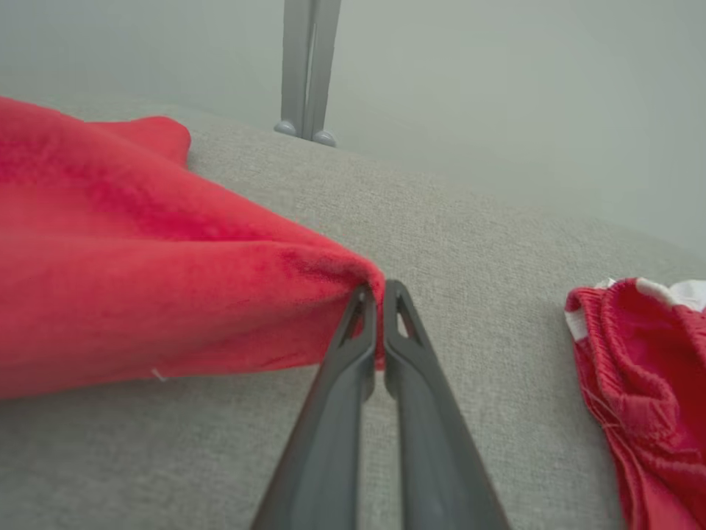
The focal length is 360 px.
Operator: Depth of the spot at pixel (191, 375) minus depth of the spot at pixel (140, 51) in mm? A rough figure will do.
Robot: About -431 mm.
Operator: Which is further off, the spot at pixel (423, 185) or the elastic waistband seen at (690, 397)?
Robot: The more distant is the spot at pixel (423, 185).
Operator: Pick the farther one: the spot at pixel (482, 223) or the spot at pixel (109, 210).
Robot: The spot at pixel (482, 223).
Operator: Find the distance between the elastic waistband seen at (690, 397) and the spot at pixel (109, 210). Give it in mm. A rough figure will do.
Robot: Approximately 263 mm.
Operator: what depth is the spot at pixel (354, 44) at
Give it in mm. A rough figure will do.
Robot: About 518 mm from the camera.
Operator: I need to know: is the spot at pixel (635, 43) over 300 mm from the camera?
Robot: yes
